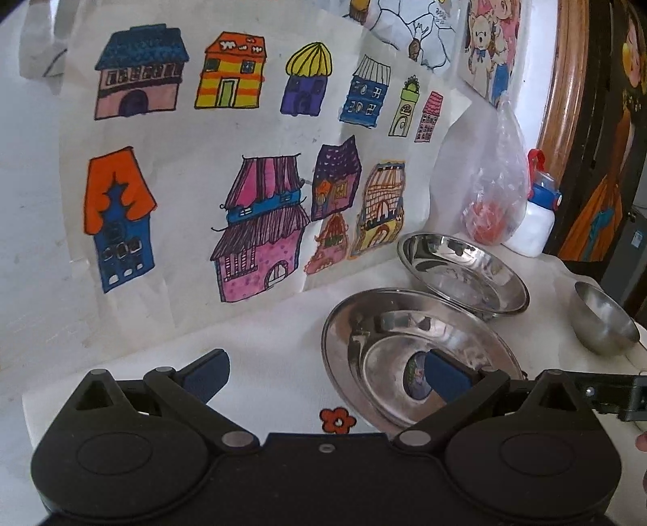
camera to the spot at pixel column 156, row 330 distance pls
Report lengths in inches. That's 7.3 inches.
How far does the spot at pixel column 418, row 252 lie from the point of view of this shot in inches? The depth is 13.3 inches.
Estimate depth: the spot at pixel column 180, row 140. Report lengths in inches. 5.4 inches, roughly.
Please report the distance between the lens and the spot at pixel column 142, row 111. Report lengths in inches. It's 4.5 inches away.
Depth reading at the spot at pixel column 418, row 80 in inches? Around 9.5 inches.
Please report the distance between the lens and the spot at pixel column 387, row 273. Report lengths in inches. I'd say 13.0 inches.
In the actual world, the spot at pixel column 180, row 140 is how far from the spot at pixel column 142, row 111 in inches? Approximately 1.1 inches.
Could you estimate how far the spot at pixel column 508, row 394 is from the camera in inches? 3.2 inches, roughly.
